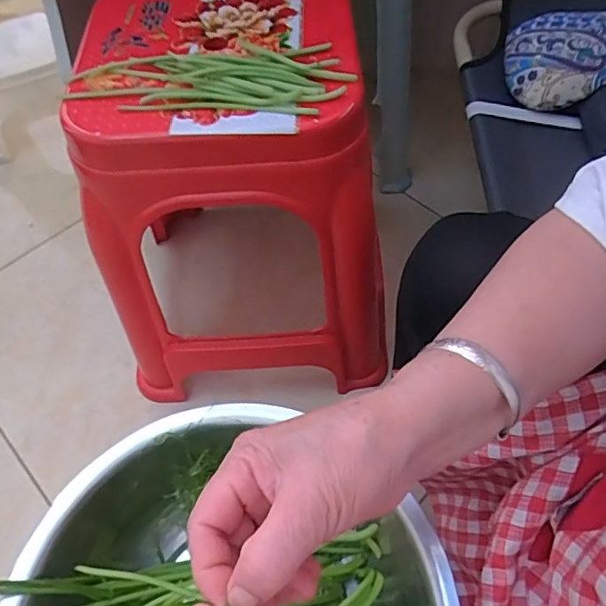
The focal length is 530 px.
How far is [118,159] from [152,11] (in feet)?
0.679

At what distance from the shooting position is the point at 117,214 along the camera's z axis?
0.539m

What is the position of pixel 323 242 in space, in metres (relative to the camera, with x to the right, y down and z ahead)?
(0.022, -0.066, 0.584)

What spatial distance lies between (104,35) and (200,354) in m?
0.390

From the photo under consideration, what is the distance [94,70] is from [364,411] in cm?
46.0

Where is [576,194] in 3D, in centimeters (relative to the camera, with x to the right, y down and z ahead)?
(16.9, -6.7, 33.1)

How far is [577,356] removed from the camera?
0.300 meters

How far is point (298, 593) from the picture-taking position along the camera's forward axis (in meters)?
0.234

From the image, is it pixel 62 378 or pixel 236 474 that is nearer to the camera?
pixel 236 474

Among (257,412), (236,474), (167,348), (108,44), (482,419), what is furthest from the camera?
(167,348)

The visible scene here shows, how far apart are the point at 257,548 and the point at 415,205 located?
89.7cm

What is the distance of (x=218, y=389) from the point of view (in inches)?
32.49

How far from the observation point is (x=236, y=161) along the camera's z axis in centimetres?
49.4

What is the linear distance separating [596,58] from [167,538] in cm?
71.1

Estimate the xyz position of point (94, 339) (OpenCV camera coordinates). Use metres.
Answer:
(-0.344, 0.059, 0.878)

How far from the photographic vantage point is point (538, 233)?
327 mm

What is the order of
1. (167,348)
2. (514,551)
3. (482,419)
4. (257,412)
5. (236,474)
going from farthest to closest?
(167,348)
(257,412)
(514,551)
(482,419)
(236,474)

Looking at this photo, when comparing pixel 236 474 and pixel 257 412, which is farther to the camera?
pixel 257 412

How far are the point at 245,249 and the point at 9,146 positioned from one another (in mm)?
582

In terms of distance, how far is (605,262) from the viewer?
11.96 inches

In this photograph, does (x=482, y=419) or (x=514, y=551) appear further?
(x=514, y=551)

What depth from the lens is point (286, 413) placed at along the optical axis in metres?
0.488

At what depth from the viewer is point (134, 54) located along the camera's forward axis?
54.1 cm
